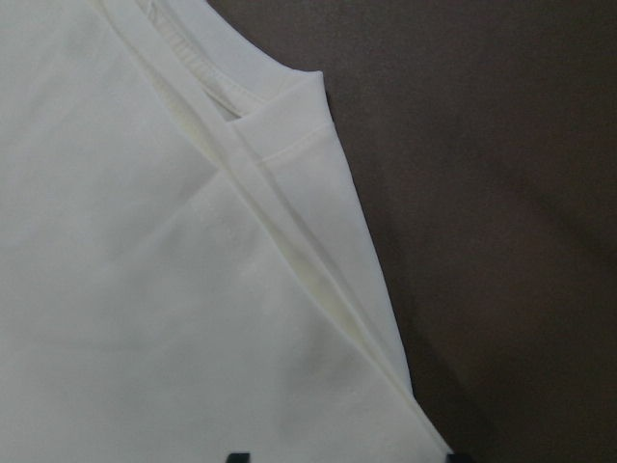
Point column 534, row 394 has a depth from the camera of 5.8 inches.
The camera is separated from point column 309, row 125 by 7.0 inches.
Between the folded layers at column 289, row 221 and point column 602, row 74, the distance is 4.9 inches.
Point column 231, row 391 appears at a camera distance of 6.7 inches.
In this image, the depth of the folded layers at column 289, row 221 is roughly 6.9 inches.
